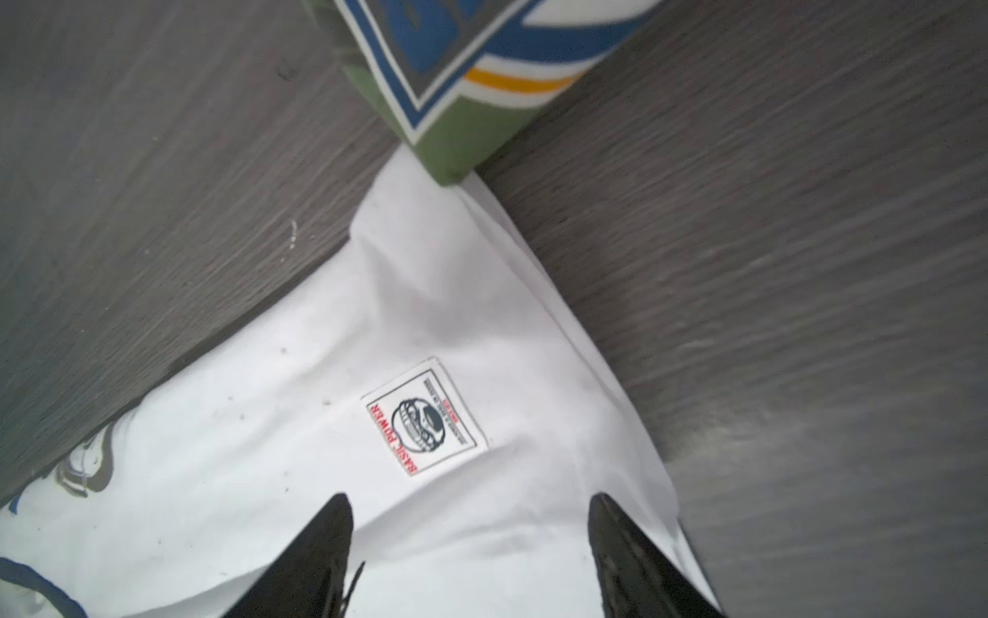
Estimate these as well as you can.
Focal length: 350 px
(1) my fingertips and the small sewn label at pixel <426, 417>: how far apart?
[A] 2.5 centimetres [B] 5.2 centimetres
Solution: [B] 5.2 centimetres
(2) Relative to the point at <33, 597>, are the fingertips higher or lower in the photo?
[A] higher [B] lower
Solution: [A] higher
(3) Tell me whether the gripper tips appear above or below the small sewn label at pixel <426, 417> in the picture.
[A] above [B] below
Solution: [B] below
